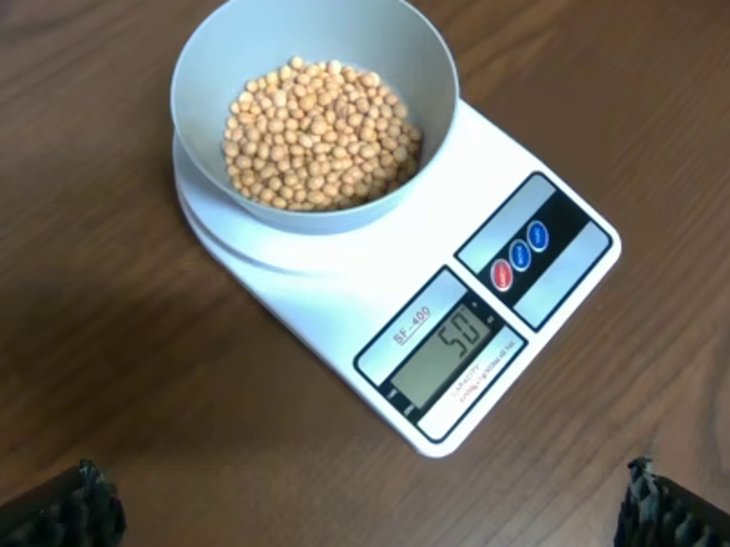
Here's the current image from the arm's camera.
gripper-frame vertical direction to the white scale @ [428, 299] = down
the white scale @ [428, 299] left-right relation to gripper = right
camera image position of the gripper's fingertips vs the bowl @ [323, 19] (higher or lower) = lower
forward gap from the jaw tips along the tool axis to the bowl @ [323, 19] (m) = 0.239
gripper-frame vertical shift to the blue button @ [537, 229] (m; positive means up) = -0.027
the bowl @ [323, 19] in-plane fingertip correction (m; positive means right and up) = [-0.024, +0.069]
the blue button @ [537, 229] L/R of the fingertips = right
